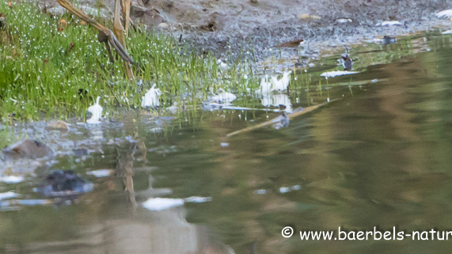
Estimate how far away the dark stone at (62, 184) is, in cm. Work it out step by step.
Edge pixels: (37, 187), (93, 187)
Physical size ≈ 30.9 cm
Size in pixels = 93 - 37 = 56 px
Focal length ≈ 2160 px
Distance from the camera = focal length × physical size / size in pixels = 2160 × 30.9 / 56 = 1191.9 cm
